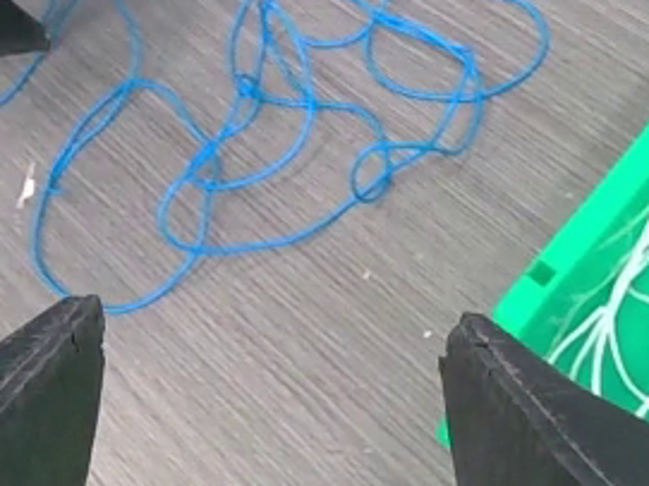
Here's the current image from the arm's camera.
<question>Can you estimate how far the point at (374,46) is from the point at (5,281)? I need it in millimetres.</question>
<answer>Around 195 millimetres.</answer>
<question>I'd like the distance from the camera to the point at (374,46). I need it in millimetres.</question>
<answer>Around 413 millimetres.</answer>
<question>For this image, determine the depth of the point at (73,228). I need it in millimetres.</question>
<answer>Around 416 millimetres.</answer>
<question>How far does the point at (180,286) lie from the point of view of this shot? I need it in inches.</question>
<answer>Around 15.5 inches.</answer>
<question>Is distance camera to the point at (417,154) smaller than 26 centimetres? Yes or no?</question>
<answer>No.</answer>
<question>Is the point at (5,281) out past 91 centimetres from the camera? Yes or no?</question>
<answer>No.</answer>
